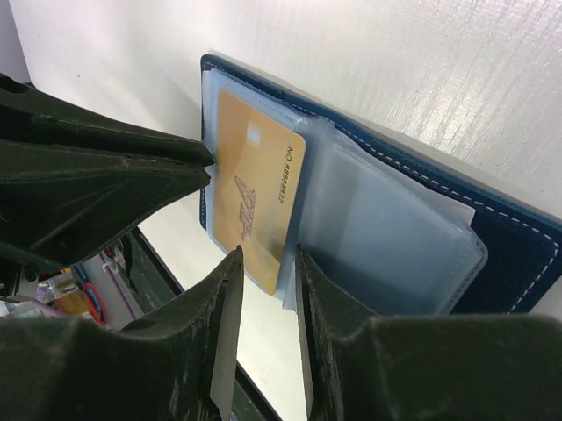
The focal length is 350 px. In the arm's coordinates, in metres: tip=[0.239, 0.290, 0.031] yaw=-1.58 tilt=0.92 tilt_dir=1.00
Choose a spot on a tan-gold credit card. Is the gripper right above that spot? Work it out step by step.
Tan-gold credit card: at (260, 155)
Going straight down, the gripper lands at: (279, 252)
Error right in the picture ≈ -0.010 m
Error up in the picture ≈ 0.042 m
Picture right, in the arm's axes = (cos(yaw), sin(yaw)) = (cos(-1.58), sin(-1.58)) = (-0.009, -1.000)
Picture up, in the arm's axes = (-sin(yaw), cos(yaw)) = (1.000, -0.009)
Move = error right × picture right + error up × picture up = -0.010 × (-0.009, -1.000) + 0.042 × (1.000, -0.009) = (0.042, 0.010) m
New position = tip + move = (0.239, 0.290) + (0.042, 0.010) = (0.281, 0.300) m
Length of the move = √(0.042² + 0.010²) = 0.043 m
Lined up (within 0.02 m)? 0.043 ≥ 0.02, so no
